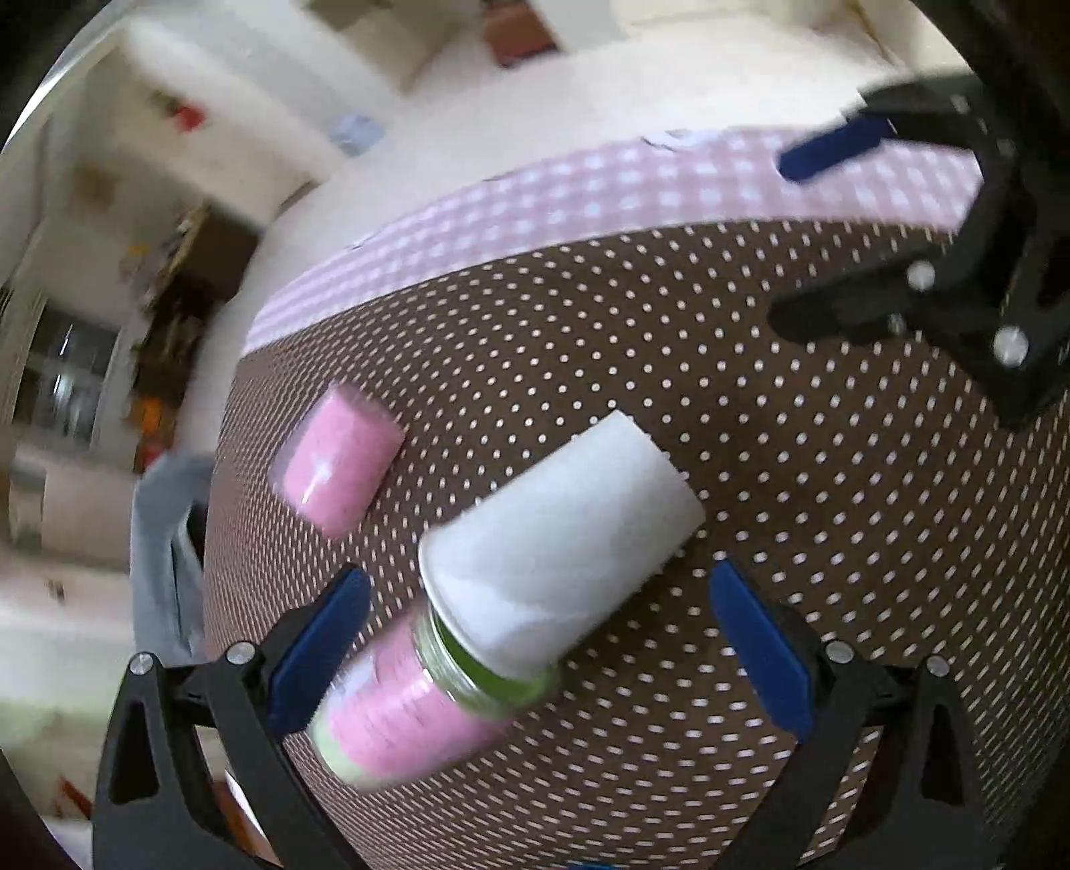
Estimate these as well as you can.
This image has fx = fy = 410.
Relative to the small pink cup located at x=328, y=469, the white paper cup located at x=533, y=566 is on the right in the image.
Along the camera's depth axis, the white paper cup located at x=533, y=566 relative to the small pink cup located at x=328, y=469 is closer.
